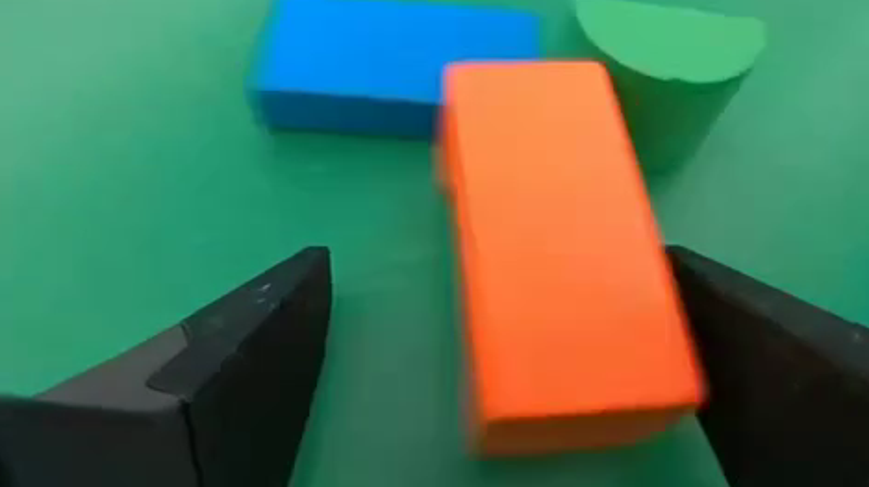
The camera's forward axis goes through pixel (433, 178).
[request] vector from the fingertips to the green half-round, camera axes (x right, y down, z forward), in mm?
[reply] [35, -43, 3]
